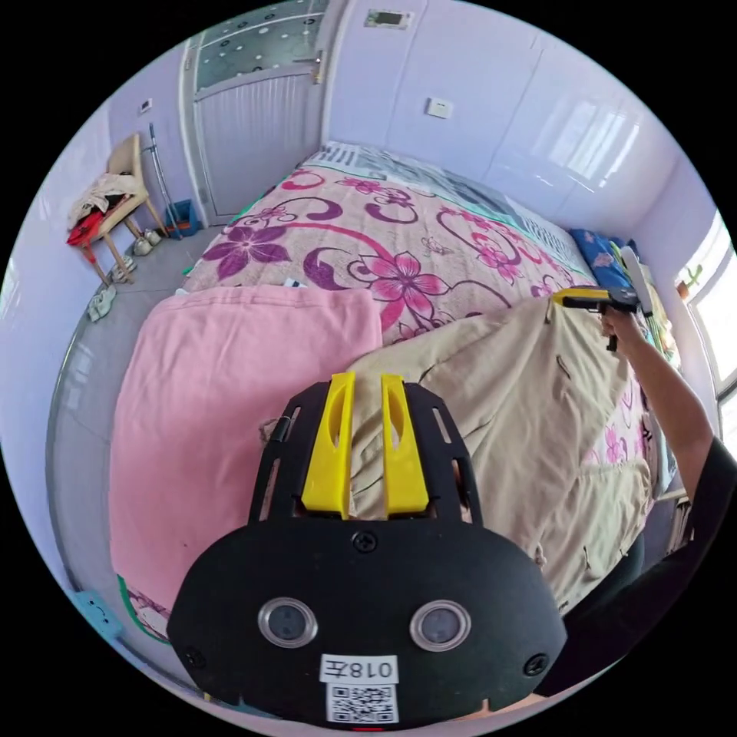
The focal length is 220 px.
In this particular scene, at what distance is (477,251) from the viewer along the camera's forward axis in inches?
15.86

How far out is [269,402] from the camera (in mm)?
175

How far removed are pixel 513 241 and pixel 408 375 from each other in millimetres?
634

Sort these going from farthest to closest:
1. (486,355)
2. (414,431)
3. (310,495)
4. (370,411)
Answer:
(486,355)
(370,411)
(414,431)
(310,495)

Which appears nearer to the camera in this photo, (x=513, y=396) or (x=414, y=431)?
(x=414, y=431)

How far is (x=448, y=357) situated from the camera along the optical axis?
0.23 meters

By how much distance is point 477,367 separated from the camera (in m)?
0.23

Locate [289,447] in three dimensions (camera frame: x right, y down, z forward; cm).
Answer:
(-3.2, 2.8, 7.8)

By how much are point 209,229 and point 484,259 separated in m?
1.74

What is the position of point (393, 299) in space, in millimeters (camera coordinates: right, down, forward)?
(32, -105, 288)

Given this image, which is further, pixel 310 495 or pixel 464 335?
pixel 464 335

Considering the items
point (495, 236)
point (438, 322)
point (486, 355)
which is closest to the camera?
point (486, 355)

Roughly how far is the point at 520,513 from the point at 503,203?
1152 mm

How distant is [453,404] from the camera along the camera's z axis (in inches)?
7.84

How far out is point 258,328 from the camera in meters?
0.20

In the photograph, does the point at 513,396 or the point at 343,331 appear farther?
the point at 513,396

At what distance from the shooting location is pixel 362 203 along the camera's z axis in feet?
1.30

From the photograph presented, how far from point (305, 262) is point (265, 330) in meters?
0.14

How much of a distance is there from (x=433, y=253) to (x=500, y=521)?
1.423 feet

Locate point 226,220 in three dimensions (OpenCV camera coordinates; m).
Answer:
(-1.008, -1.072, 1.069)

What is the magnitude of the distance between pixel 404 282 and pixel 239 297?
0.754 feet

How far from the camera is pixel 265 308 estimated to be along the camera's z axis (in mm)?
206

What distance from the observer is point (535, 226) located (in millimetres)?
693
